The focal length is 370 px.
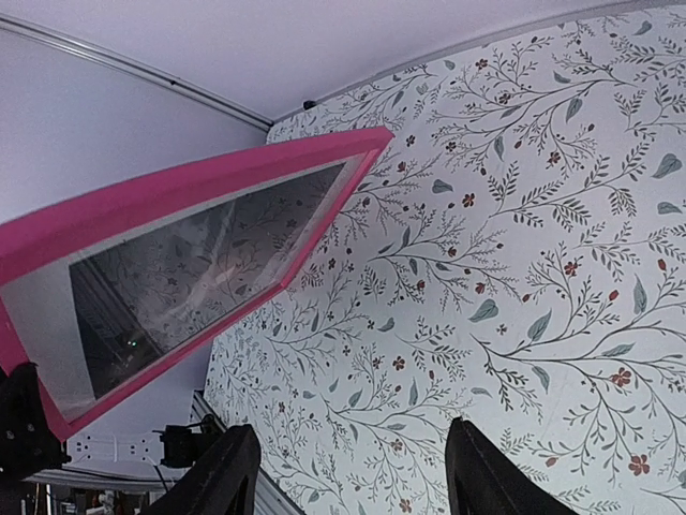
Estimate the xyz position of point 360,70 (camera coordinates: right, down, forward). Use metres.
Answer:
(0.028, -0.334, 0.603)

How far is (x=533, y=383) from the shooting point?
0.28 metres

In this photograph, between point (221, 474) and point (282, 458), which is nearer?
point (221, 474)

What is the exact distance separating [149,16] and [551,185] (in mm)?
714

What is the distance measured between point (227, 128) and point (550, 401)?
904 millimetres

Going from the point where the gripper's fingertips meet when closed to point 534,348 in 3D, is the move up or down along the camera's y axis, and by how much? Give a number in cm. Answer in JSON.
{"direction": "down", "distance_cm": 3.1}

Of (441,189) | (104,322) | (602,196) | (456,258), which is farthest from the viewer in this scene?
(441,189)

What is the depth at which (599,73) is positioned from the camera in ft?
0.93

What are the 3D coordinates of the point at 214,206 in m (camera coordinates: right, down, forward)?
(-0.088, -0.033, 0.235)

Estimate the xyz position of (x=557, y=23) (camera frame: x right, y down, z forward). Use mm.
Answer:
(257, -281, 328)

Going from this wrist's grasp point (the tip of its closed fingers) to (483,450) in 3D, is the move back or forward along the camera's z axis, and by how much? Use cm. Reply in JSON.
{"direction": "back", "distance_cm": 2.0}

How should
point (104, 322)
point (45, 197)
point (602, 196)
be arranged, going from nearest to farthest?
point (104, 322), point (602, 196), point (45, 197)

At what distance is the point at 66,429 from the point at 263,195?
335 millimetres

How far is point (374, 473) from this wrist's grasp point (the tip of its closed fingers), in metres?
0.36

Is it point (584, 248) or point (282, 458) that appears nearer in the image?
point (584, 248)

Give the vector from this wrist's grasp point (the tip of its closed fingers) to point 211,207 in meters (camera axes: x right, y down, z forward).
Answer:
(-0.091, -0.085, 0.140)

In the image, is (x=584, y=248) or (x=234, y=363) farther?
(x=234, y=363)

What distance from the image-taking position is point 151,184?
0.18m

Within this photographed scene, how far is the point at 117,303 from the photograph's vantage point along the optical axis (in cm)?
22.9

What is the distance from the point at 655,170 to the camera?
0.23m

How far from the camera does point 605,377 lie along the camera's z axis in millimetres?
235

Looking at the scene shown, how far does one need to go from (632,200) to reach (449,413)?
27.0 cm

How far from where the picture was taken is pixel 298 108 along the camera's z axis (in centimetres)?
81.4

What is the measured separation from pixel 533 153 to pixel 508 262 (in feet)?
0.38

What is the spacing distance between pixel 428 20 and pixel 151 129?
2.179 feet

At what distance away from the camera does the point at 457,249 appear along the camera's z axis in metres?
0.39

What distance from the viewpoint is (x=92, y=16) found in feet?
1.66
